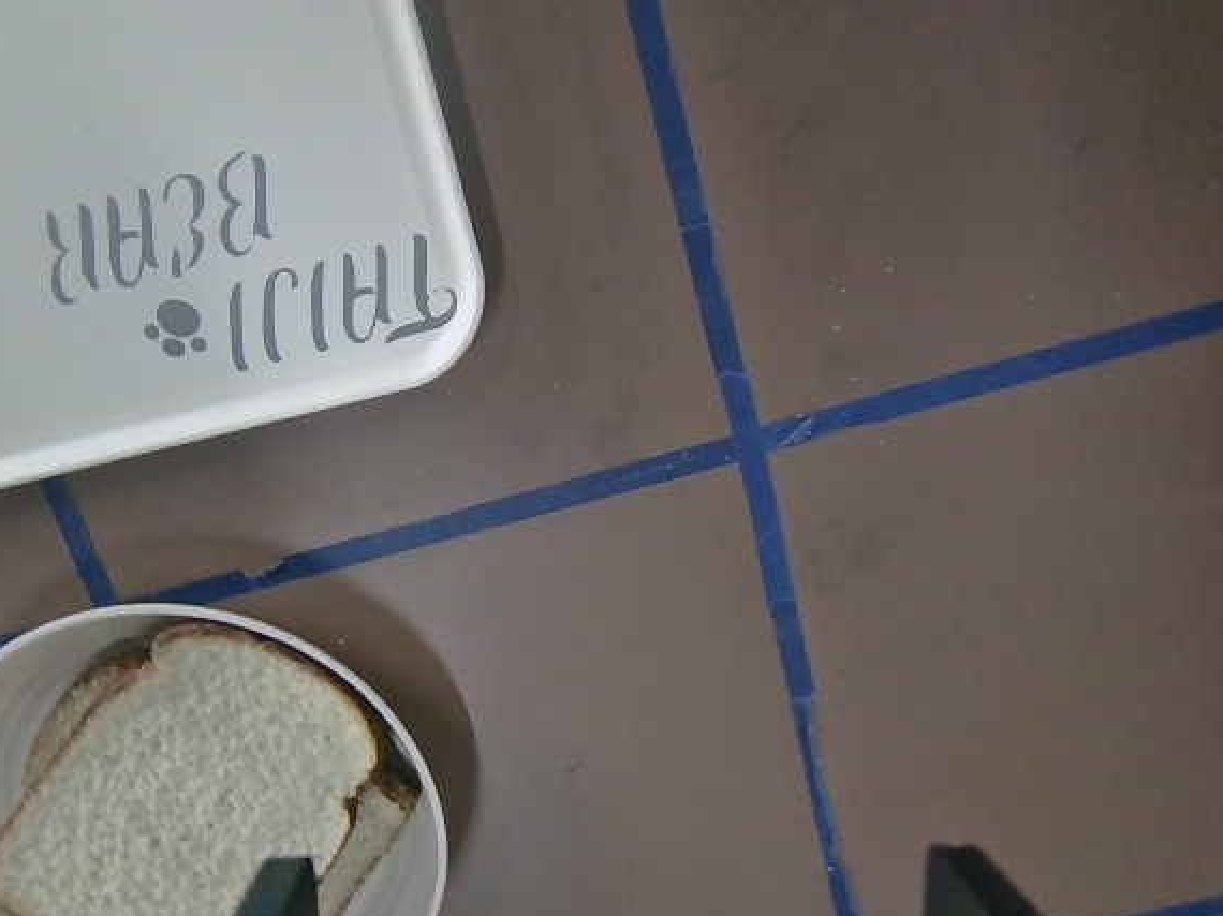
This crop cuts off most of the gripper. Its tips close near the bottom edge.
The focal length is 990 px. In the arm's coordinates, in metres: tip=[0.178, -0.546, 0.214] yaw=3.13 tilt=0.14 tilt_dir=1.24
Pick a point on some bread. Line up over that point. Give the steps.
Bread: at (219, 756)
Spot straight below the gripper: (598, 548)
Error right in the picture ≈ -0.136 m
Error up in the picture ≈ -0.068 m
Picture right, in the arm's axes = (cos(yaw), sin(yaw)) = (cos(3.13), sin(3.13)) = (-1.000, 0.012)
Picture up, in the arm's axes = (-sin(yaw), cos(yaw)) = (-0.012, -1.000)
Move = error right * picture right + error up * picture up = -0.136 * (-1.000, 0.012) + (-0.068) * (-0.012, -1.000) = (0.137, 0.066) m
New position = tip + move = (0.178, -0.546) + (0.137, 0.066) = (0.315, -0.480) m
Distance to move = sqrt(0.137^2 + 0.066^2) = 0.152 m
Lined up already (within 0.02 m)? 0.152 >= 0.02, so no
